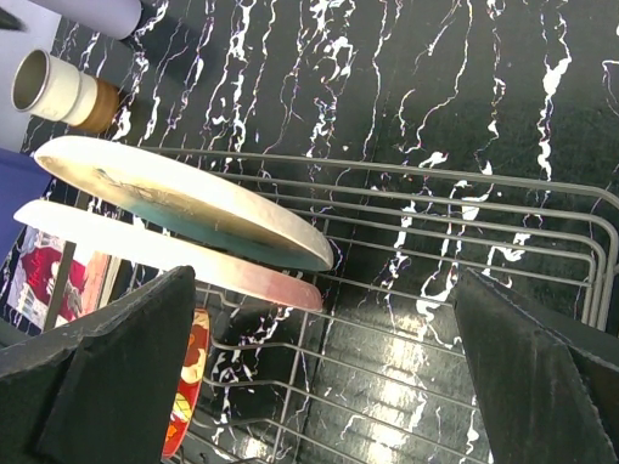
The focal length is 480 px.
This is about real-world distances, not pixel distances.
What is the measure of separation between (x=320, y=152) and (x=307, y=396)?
0.682ft

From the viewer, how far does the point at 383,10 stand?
0.413 meters

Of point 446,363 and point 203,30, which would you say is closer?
point 446,363

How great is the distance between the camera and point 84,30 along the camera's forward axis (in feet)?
2.244

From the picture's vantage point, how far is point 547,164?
0.319 metres

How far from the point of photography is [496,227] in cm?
32.9

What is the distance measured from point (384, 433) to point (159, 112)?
42.2 centimetres

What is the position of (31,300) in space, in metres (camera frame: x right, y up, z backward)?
(-0.359, -0.088, -0.624)

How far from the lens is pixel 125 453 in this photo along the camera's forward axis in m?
0.102

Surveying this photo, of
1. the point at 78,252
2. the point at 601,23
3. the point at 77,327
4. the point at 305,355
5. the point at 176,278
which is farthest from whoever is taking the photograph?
the point at 78,252

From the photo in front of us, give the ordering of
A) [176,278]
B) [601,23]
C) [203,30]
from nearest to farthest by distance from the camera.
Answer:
[176,278], [601,23], [203,30]

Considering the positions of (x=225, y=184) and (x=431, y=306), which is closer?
(x=225, y=184)

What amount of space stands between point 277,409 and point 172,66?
40.2 cm

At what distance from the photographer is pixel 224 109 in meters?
0.499

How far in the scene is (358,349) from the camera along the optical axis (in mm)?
373

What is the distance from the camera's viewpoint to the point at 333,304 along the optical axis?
391 mm

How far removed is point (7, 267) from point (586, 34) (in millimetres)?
734

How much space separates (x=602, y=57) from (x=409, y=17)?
15.7cm

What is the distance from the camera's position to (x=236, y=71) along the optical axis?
49.9 cm

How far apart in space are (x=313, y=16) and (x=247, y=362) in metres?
0.332

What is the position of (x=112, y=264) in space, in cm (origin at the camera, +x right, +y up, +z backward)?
(-22.2, -3.6, -54.5)

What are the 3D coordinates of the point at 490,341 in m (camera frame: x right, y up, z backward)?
(0.044, -0.027, -0.115)

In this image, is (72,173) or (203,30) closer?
(72,173)
